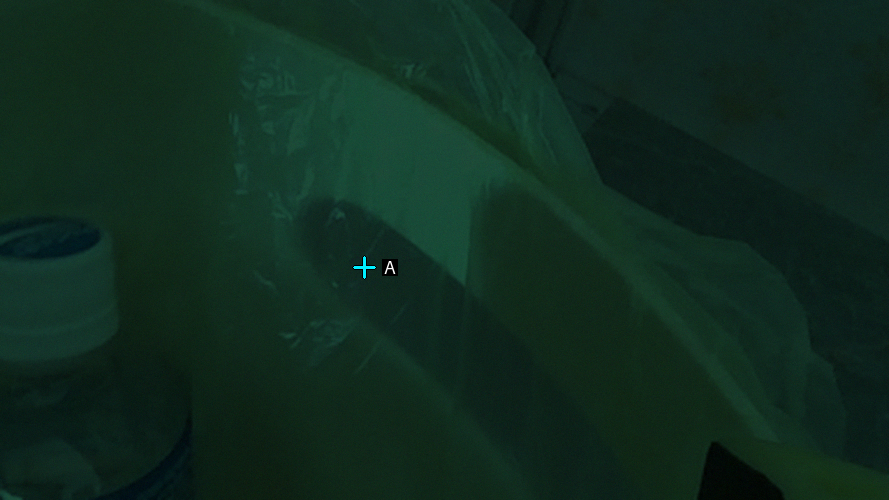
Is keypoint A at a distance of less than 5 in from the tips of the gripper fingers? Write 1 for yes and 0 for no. 1
